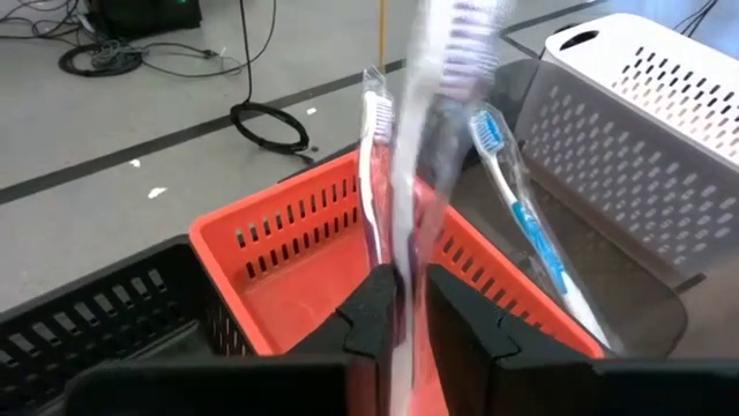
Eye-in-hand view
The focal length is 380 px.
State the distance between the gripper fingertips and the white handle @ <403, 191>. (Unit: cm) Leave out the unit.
2.5
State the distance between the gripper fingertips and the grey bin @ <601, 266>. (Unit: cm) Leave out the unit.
20.5
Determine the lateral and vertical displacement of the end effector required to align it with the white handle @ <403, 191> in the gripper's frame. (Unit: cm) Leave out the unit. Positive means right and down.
(-0.1, -2.4)
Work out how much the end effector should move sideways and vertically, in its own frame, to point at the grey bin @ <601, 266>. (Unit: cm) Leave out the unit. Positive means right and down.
(14.5, 6.6)
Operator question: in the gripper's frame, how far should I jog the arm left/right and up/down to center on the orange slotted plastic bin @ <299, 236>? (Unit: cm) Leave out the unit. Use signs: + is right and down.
(-5.1, 2.8)
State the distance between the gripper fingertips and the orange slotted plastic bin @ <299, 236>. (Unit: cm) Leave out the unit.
11.0
